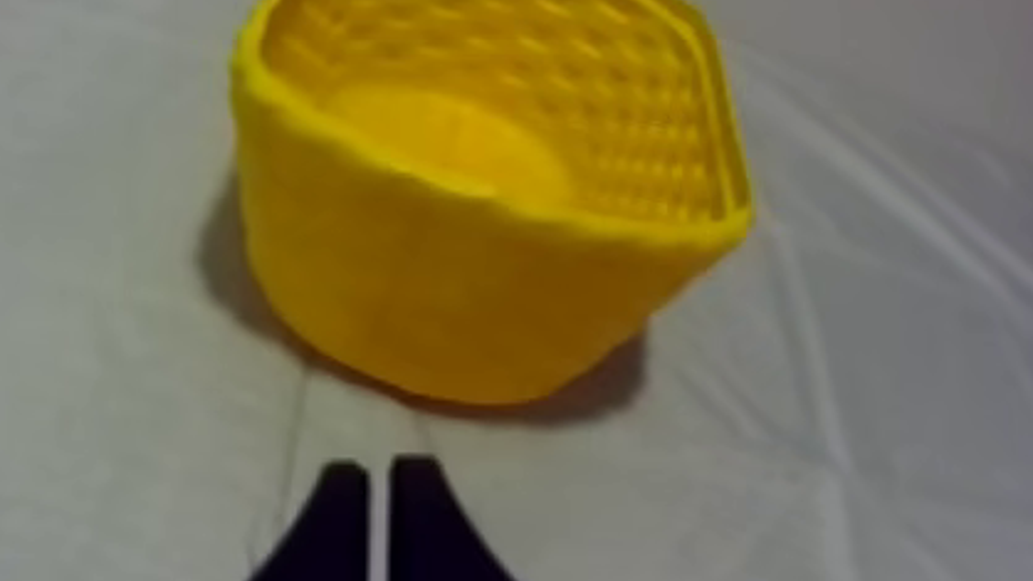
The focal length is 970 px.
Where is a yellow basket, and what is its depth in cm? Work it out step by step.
Position in the image: (497, 236)
Edges: (235, 55), (712, 260)
Apparent size = √((712 − 235)² + (260 − 55)²) = 519 px
True size ≈ 15.9 cm
Distance from the camera = focal length × true size ÷ apparent size = 970 × 15.9 ÷ 519 = 29.7 cm
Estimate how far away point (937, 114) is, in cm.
67.0
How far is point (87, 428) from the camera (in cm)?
29.8
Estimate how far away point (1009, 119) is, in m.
0.666
